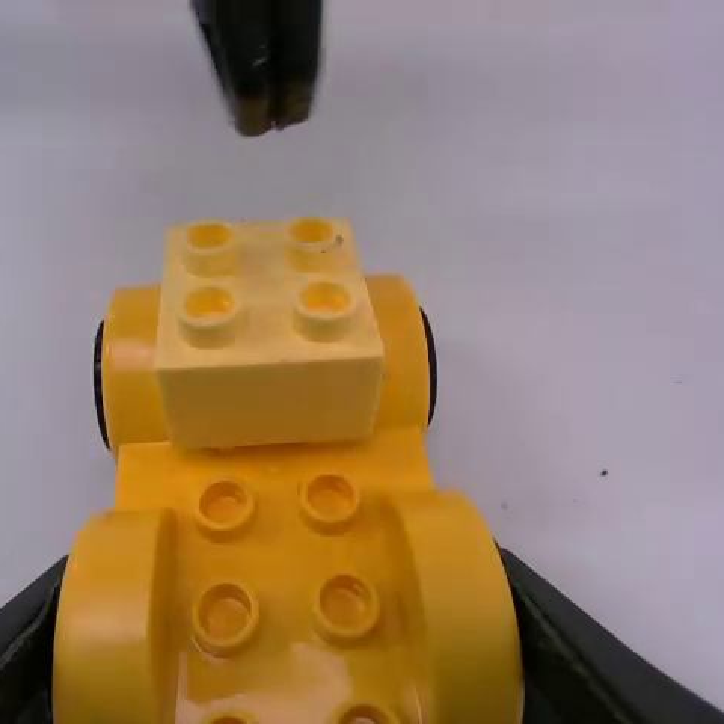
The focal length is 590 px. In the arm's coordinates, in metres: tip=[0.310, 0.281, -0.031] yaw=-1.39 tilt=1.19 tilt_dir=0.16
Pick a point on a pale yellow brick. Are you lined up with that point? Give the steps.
Pale yellow brick: pixel (270, 364)
Spot straight below the gripper: (289, 585)
Gap right in the picture ≈ -0.003 m
Gap up in the picture ≈ 0.019 m
Picture right, in the arm's axes = (cos(yaw), sin(yaw)) = (cos(-1.39), sin(-1.39)) = (0.180, -0.984)
Picture up, in the arm's axes = (-sin(yaw), cos(yaw)) = (0.984, 0.180)
Move = gap right · picture right + gap up · picture up = -0.003 · (0.180, -0.984) + 0.019 · (0.984, 0.180) = (0.018, 0.006) m
New position = tip + move = (0.310, 0.281) + (0.018, 0.006) = (0.328, 0.287) m
Length of the move = √(0.018² + 0.006²) = 0.019 m
Lined up (within 0.02 m)? 0.019 < 0.02, so yes
